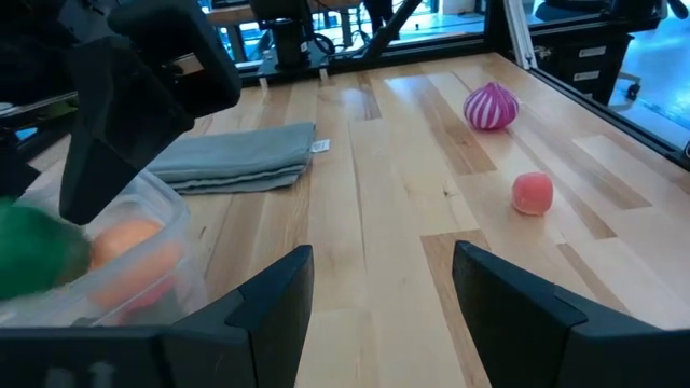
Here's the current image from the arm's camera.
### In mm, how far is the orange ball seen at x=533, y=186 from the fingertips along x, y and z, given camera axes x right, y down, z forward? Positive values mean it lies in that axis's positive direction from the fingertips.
129, -27, 152

